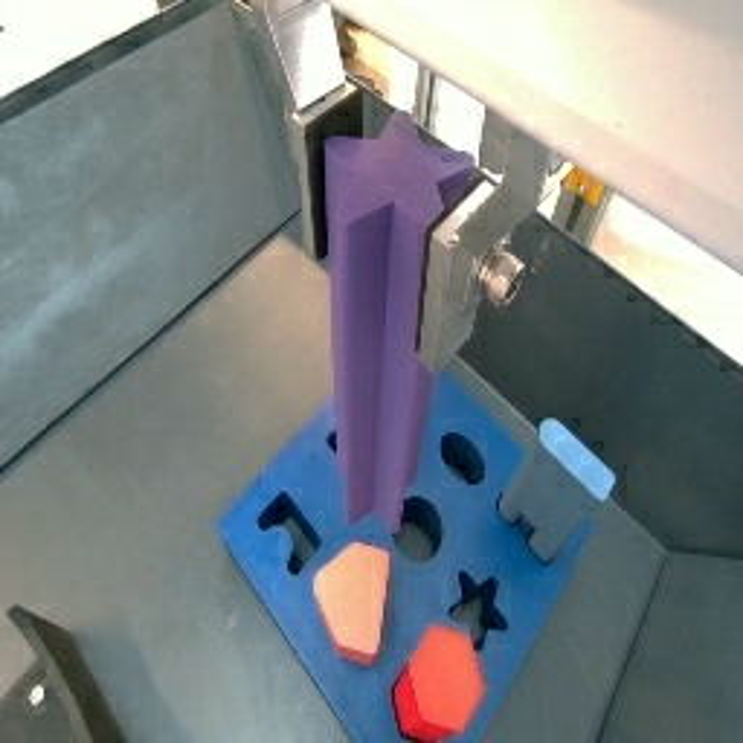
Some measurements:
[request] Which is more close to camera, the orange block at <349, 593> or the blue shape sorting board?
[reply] The closer one is the orange block.
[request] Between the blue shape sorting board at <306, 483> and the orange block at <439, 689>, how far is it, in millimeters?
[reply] About 187 mm.
